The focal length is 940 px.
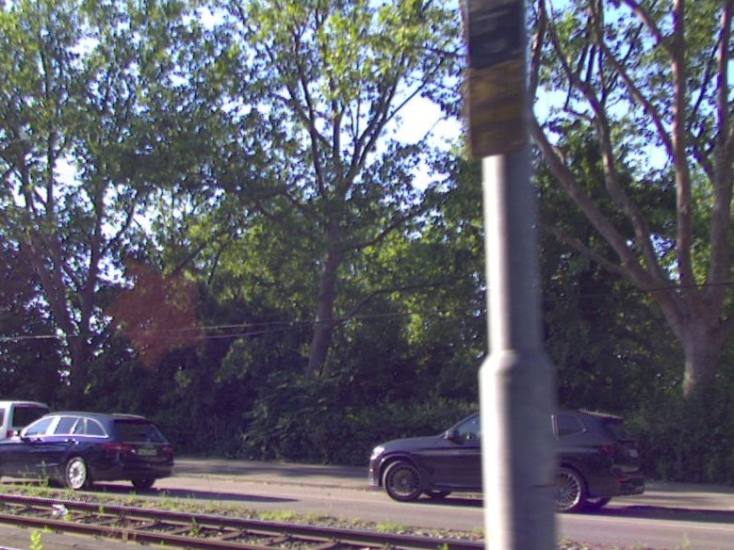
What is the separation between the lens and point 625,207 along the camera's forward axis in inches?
944

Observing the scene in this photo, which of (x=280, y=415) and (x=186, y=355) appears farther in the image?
(x=186, y=355)

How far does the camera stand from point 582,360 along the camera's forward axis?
22.4 metres

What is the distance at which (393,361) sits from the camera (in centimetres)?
2614

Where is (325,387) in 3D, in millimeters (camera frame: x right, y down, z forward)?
(-1180, 3071, 26253)

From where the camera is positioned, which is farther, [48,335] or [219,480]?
[48,335]

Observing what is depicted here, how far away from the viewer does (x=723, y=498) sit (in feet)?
58.5

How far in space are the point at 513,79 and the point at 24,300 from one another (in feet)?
107

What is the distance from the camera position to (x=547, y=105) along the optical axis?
215 centimetres

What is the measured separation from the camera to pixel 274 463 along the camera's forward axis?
2563 centimetres

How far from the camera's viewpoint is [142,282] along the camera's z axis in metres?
35.4

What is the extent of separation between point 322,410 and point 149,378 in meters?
7.88

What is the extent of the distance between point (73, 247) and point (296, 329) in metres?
11.1

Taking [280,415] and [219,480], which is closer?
[219,480]

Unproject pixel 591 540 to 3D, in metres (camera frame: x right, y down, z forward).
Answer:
(2.68, 3.11, 11.41)

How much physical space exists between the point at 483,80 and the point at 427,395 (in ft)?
78.1

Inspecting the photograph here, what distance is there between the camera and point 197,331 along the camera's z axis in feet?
95.3

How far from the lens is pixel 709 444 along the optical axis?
19601 mm

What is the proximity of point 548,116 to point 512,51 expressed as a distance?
154 millimetres

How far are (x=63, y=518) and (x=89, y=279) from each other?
90.9ft

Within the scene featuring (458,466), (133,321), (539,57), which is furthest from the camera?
(133,321)

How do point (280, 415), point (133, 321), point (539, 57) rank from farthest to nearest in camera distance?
point (133, 321)
point (280, 415)
point (539, 57)

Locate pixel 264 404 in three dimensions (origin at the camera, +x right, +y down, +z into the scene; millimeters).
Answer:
(-2934, 3577, 26360)
